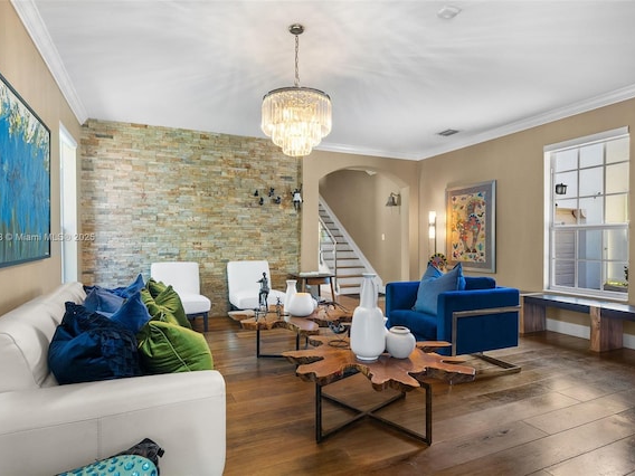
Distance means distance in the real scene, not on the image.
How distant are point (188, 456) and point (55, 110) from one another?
346 cm

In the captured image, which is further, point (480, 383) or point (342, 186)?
point (342, 186)

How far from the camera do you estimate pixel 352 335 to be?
7.51 ft

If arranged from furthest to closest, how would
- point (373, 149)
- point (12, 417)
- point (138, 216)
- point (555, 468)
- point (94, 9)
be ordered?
point (373, 149)
point (138, 216)
point (94, 9)
point (555, 468)
point (12, 417)

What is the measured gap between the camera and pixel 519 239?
5.52 m

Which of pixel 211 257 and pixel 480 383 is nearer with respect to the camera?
pixel 480 383

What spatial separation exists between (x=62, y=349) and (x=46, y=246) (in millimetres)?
1781

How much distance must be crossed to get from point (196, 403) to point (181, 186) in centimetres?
462

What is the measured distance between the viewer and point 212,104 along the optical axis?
4.67 meters

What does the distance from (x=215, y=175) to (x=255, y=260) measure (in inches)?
57.2

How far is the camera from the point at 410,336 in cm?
231

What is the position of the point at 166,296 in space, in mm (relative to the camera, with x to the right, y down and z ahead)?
(-1267, 490, 3227)

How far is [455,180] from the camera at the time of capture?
6.61 m

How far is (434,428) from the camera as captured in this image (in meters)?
2.48

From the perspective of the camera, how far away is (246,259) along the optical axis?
6142 millimetres

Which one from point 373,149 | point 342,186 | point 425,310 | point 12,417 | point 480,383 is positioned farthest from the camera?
point 342,186

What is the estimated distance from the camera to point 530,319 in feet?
16.5

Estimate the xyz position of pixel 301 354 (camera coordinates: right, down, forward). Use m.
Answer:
(-0.10, 0.71, 2.38)

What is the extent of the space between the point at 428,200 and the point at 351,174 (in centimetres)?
314

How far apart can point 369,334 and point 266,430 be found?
0.92 m

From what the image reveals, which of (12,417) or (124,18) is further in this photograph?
(124,18)

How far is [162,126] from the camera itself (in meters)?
5.58

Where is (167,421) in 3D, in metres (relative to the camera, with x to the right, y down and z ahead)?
(-0.60, 0.73, 1.53)
